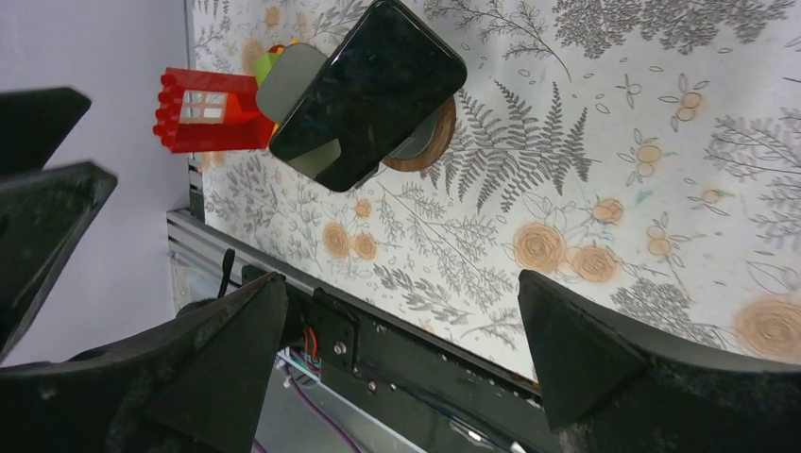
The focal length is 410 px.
1. how much do we shift the wrist sideways to center the fingers on the phone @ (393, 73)
Report lengths in m. Return JSON. Use signs: + is right.
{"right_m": -0.006}
2. how much further forward from fingertips to the phone
Report lengths in m. Return JSON.
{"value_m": 0.149}
